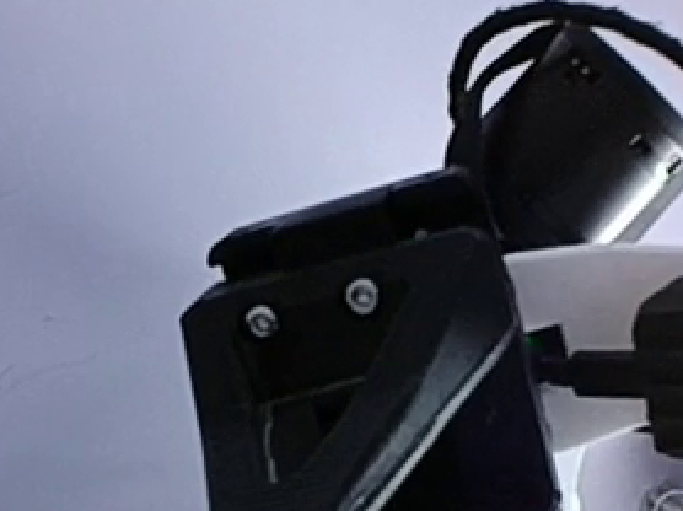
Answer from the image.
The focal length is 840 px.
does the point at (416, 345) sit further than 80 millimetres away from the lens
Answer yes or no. yes
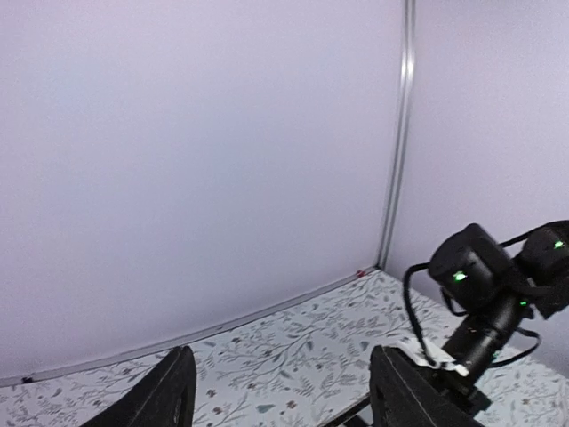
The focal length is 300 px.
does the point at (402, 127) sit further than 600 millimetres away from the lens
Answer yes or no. yes
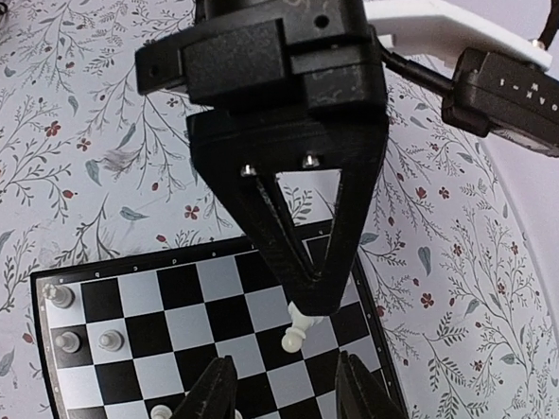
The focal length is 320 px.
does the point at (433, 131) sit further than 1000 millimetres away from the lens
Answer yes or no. no
